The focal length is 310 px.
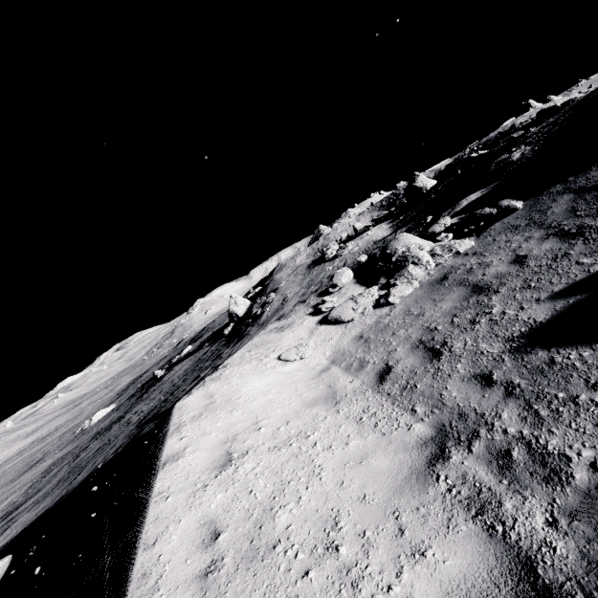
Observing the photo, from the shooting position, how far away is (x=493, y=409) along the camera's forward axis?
156 inches

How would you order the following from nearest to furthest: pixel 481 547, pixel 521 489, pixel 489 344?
1. pixel 481 547
2. pixel 521 489
3. pixel 489 344

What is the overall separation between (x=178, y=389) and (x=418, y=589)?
31043mm

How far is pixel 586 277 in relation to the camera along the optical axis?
511 centimetres

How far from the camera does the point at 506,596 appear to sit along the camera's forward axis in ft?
7.28

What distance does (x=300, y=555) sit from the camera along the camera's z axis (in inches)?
120

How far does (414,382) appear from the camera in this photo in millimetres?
5396

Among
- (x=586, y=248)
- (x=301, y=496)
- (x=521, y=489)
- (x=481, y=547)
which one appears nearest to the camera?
(x=481, y=547)

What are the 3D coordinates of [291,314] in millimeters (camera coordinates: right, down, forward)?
(-296, 599, 11803)

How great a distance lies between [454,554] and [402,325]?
5.34 meters

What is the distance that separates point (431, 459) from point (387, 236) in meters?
28.5

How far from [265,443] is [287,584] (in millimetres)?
2440

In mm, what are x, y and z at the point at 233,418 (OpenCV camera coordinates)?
(-1331, 2450, 6254)

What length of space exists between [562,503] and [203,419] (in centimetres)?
579

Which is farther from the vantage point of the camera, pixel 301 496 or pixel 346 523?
pixel 301 496

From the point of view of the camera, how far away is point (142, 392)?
48.2 m

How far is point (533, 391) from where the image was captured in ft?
12.7

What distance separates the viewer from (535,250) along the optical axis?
6.95m

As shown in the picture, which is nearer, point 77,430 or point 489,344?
point 489,344

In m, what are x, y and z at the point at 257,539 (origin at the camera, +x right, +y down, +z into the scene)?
(-0.46, 2.66, 3.39)

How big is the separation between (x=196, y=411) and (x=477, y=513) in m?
5.67

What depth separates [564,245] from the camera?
21.0ft

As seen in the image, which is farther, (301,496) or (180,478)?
(180,478)
